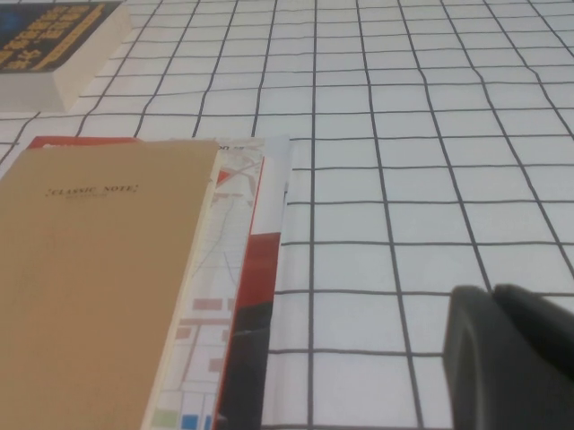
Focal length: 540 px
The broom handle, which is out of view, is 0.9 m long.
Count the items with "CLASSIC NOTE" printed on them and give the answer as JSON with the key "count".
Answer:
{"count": 1}
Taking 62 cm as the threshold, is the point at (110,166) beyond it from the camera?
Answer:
No.
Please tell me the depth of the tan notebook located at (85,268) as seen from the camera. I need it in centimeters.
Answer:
28.3
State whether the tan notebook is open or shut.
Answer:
It is shut.
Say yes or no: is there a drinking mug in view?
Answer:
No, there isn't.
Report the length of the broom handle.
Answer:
The broom handle is 0.9 m long.
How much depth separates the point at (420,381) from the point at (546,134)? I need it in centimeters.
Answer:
15.2
